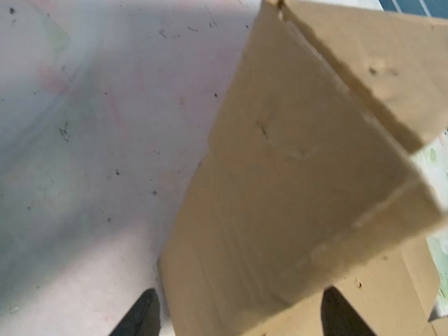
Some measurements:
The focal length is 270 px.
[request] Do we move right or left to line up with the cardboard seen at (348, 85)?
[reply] Right.
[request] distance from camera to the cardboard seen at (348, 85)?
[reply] 6.1 centimetres.
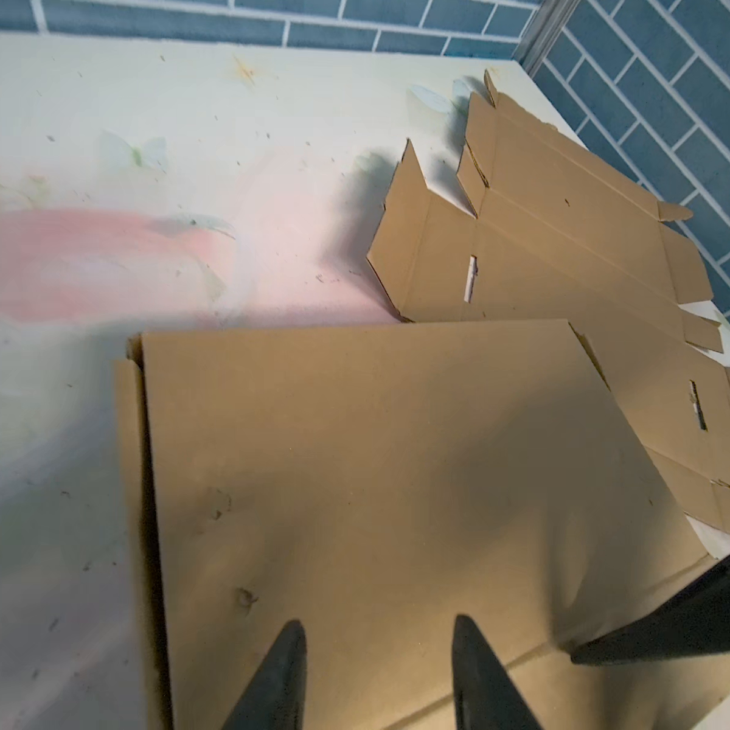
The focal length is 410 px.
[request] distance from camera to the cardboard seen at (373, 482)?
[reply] 17.7 centimetres.
